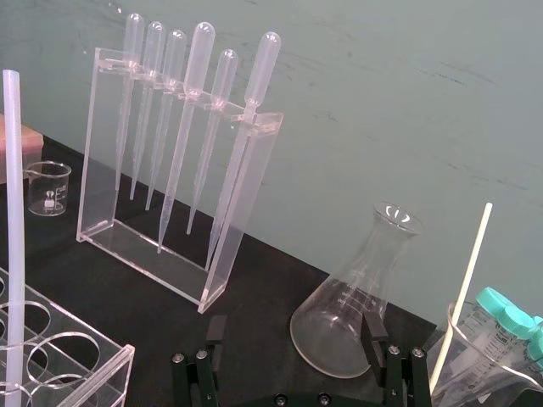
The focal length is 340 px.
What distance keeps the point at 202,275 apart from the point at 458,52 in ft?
1.698

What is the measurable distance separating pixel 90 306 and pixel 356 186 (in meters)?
0.502

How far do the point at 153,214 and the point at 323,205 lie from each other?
0.361m

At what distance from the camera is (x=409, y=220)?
0.267 meters

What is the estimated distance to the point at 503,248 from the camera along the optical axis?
0.593m

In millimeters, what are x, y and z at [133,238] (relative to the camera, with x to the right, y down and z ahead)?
(-154, 33, 363)

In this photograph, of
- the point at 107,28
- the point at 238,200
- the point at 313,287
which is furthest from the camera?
the point at 107,28

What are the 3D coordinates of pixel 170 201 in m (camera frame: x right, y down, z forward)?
(-0.093, -0.007, 0.297)

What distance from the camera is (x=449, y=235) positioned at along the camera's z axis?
618 millimetres

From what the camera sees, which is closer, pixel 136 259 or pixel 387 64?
pixel 136 259

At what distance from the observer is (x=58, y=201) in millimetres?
357

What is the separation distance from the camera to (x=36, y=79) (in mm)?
841

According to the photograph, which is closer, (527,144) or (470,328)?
(470,328)

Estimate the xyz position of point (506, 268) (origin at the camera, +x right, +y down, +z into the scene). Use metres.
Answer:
(0.422, 0.108, 0.602)

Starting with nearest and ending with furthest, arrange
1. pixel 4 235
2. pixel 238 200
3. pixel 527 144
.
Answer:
pixel 238 200 → pixel 4 235 → pixel 527 144

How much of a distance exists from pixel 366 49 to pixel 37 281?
0.570m

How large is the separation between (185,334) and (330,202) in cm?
45.3

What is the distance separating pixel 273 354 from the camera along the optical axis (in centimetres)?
29.4

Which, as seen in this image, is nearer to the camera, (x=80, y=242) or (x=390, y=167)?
(x=80, y=242)

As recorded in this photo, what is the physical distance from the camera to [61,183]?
35.0cm

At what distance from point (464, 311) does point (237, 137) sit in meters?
0.244

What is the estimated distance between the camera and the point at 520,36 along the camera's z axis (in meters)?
0.495

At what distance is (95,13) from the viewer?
0.723m
